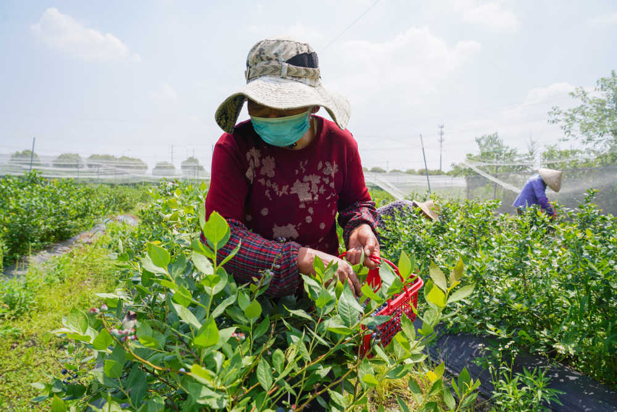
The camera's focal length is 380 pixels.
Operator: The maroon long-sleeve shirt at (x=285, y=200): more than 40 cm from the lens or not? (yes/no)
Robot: Yes.
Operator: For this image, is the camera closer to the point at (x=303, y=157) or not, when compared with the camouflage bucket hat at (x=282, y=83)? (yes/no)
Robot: No.
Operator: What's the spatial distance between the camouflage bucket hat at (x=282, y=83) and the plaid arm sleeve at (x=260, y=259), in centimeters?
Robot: 41.3 cm.
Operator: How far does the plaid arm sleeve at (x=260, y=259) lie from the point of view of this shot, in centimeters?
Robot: 84.6 cm.
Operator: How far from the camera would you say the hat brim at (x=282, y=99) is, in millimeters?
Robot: 855 mm.
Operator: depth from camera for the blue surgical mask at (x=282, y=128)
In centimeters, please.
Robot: 98.5 cm.
